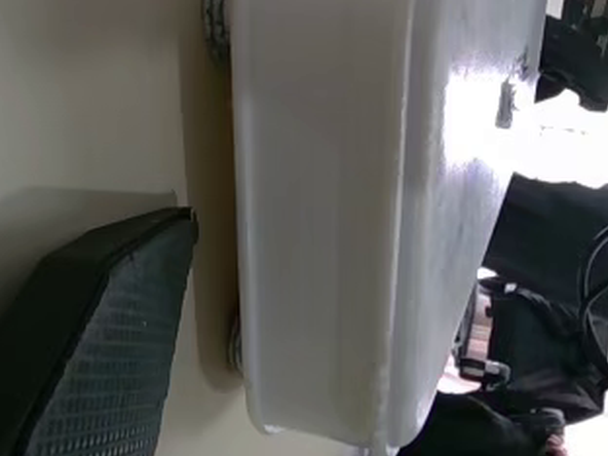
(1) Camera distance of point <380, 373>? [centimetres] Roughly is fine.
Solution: 10cm
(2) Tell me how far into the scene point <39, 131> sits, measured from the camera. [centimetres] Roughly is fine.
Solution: 8cm
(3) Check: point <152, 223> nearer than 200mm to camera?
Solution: yes
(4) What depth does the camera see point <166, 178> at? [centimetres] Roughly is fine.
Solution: 10cm
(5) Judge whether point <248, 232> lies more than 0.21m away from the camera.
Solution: no
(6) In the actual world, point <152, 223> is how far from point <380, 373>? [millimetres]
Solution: 38mm
